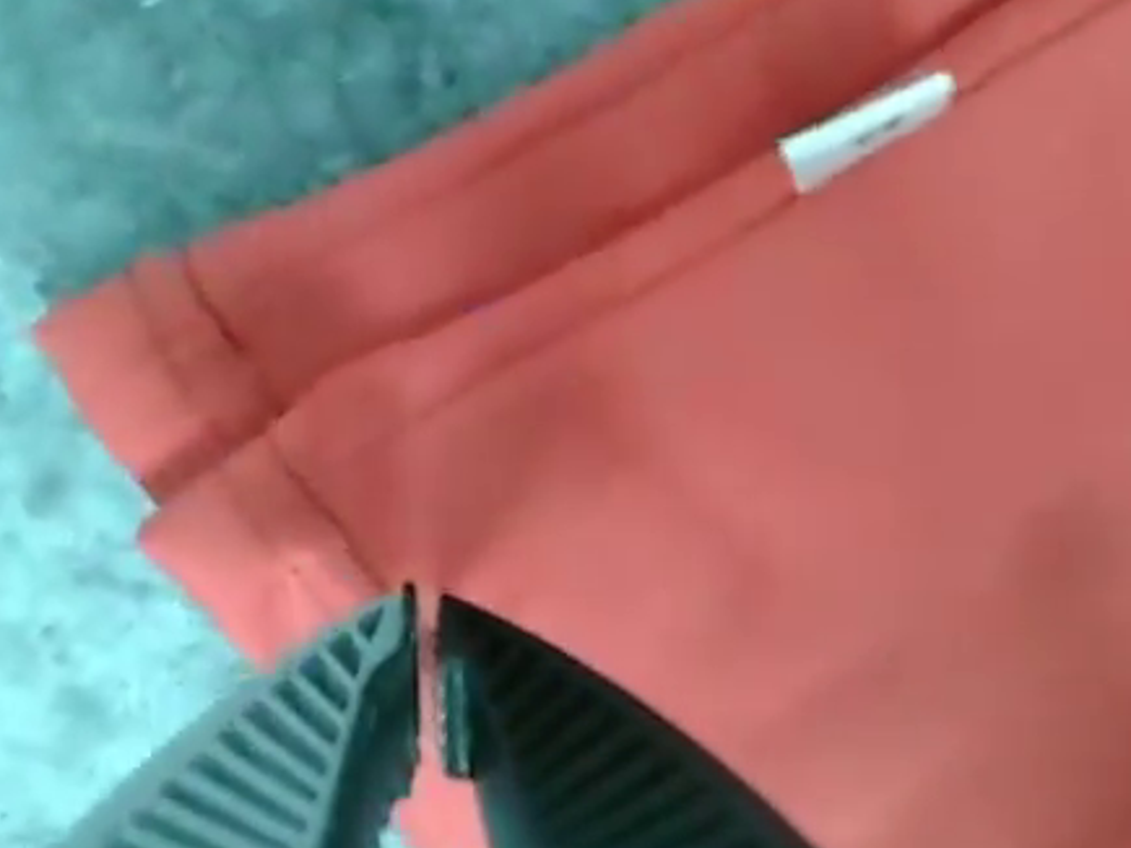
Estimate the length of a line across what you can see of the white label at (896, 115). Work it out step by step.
True size ≈ 2.1 cm
Opposite edges: (788, 170), (955, 86)
Size in pixels = √((955 - 788)² + (170 - 86)²) = 187 px
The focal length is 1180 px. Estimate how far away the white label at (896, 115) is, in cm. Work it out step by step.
Distance from the camera = focal length · true size / size in pixels = 1180 · 2.1 / 187 = 13.3 cm
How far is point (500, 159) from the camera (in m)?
0.141
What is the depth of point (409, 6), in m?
0.136
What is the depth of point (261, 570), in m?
0.147
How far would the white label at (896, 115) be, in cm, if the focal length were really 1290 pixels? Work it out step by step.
Distance from the camera = focal length · true size / size in pixels = 1290 · 2.1 / 187 = 14.5 cm
